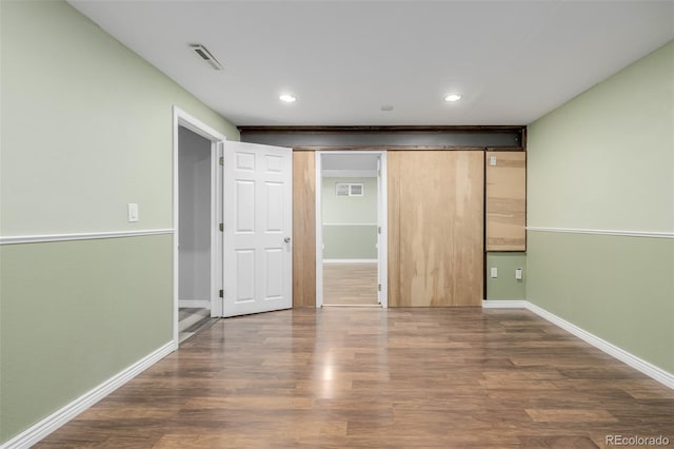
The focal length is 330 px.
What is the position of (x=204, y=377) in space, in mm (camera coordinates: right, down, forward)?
(-930, 1079, 2299)

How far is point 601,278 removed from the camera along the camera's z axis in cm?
281

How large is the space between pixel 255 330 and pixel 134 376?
1159 millimetres

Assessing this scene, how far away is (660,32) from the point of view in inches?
80.9

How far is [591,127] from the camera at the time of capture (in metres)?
2.95

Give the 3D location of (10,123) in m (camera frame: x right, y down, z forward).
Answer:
(-1.50, -0.46, 1.49)

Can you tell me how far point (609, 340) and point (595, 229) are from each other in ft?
3.09

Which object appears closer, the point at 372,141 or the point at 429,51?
the point at 429,51

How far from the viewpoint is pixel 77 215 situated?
6.09 feet

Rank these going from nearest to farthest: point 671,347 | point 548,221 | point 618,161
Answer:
point 671,347 < point 618,161 < point 548,221

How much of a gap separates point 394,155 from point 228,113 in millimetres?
2050

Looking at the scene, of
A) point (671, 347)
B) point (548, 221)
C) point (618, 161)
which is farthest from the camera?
point (548, 221)

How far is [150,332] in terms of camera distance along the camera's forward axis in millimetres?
2488

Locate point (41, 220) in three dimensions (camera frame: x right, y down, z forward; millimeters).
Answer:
(-1489, -19, 1646)

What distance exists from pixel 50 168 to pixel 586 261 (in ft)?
13.3

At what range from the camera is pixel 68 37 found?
5.90 ft

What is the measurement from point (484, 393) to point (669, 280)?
1486mm

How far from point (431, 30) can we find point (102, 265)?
2.51 m

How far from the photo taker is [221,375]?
7.64ft

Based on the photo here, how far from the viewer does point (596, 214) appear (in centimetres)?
288

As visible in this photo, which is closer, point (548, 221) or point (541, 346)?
point (541, 346)

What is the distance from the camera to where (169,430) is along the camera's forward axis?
67.6 inches
